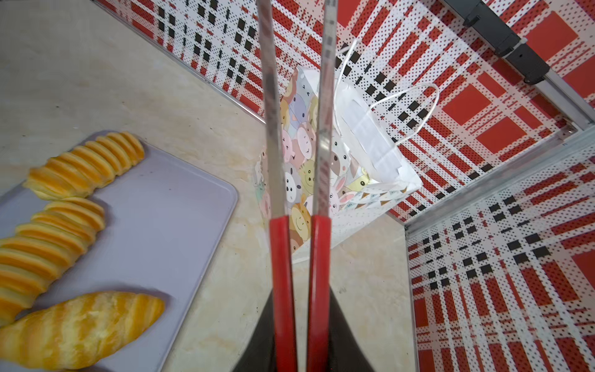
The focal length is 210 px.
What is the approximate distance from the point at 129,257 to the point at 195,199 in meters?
0.13

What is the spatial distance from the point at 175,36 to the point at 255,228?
59.2 centimetres

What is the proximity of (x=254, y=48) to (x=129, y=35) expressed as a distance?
1.101 ft

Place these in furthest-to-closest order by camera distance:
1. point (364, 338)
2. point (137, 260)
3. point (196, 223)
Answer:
point (364, 338) > point (196, 223) > point (137, 260)

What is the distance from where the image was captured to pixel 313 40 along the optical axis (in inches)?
20.24

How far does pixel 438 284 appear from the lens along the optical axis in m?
0.56

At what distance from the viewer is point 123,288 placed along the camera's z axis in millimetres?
283

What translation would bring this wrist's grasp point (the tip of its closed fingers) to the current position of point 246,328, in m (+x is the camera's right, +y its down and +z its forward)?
(-0.086, 0.166, 0.234)

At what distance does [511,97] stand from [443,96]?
0.421ft

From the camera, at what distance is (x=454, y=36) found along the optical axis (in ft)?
1.39

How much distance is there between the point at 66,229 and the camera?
0.26 m

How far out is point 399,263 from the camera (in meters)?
0.58

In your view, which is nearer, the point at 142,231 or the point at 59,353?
the point at 59,353

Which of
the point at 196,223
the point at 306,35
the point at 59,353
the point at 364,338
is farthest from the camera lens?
the point at 306,35

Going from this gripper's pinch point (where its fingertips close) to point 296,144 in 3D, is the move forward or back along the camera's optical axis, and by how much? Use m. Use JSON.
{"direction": "forward", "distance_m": 0.233}

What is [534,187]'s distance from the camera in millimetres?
481

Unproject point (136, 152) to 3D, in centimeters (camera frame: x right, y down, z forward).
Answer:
(-28.8, -4.7, 36.2)

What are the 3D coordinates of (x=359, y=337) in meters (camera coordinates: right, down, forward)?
(0.113, 0.287, 0.409)

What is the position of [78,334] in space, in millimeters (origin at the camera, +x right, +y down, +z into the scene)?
(-230, 146, 214)

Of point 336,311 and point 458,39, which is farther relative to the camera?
point 458,39

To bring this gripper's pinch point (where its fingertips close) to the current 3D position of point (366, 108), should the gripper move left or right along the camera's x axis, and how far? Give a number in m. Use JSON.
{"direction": "right", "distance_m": 0.111}

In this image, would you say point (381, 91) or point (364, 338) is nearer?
point (364, 338)

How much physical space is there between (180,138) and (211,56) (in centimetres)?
30.4

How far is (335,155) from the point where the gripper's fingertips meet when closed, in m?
0.19

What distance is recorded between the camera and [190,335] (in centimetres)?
29.1

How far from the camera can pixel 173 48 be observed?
2.088 feet

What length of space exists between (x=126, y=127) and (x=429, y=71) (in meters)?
0.66
